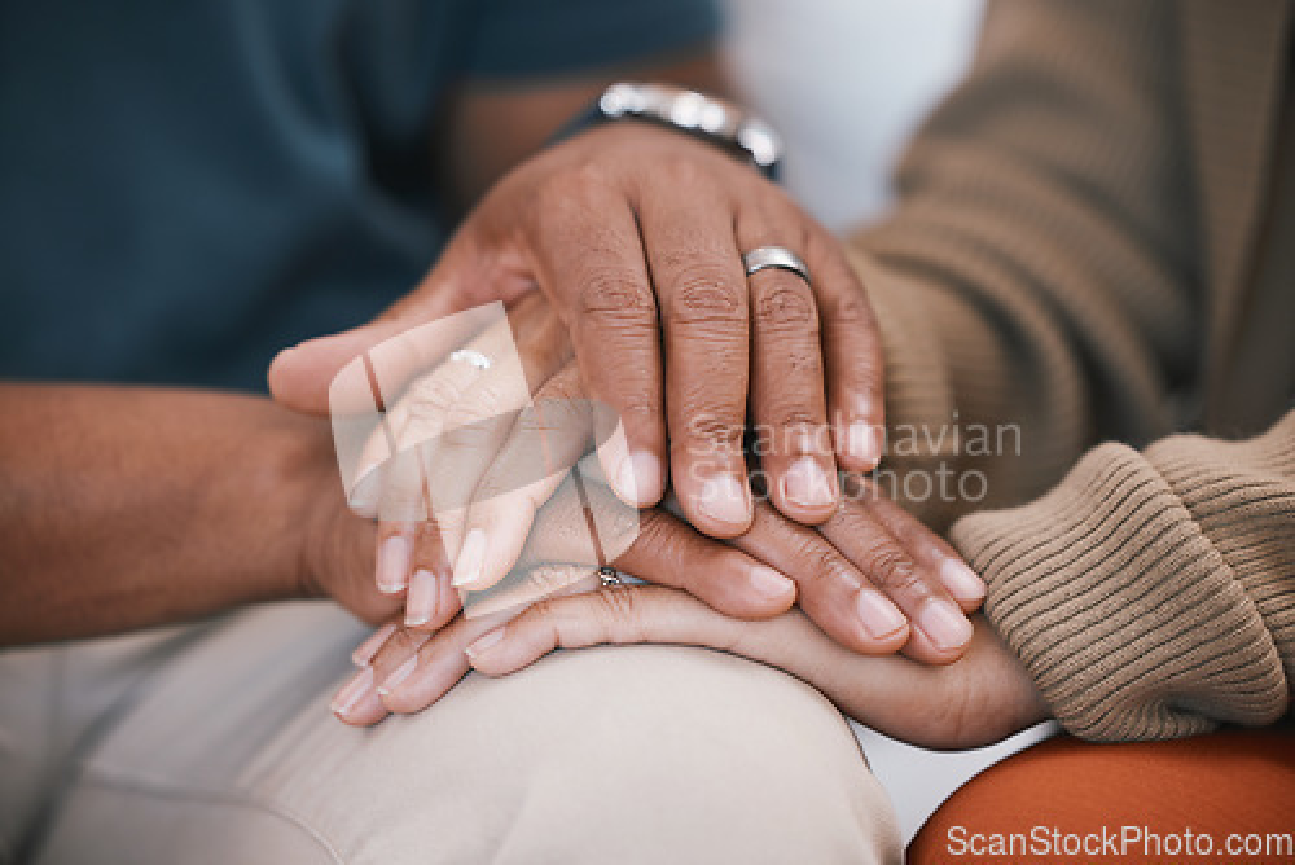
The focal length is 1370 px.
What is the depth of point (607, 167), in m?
0.34
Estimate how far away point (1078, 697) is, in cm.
26.8
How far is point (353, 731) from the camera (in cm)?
28.8
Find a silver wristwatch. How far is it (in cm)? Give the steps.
Location: (690, 120)
Edges: (599, 97), (780, 141)
Span in the image = sqrt((780 - 599)**2 + (141 - 97)**2) = 186 px
True span ~ 5.2 cm
Depth = focal length * true span / span in the image = 1370 * 5.2 / 186 = 38.3 cm
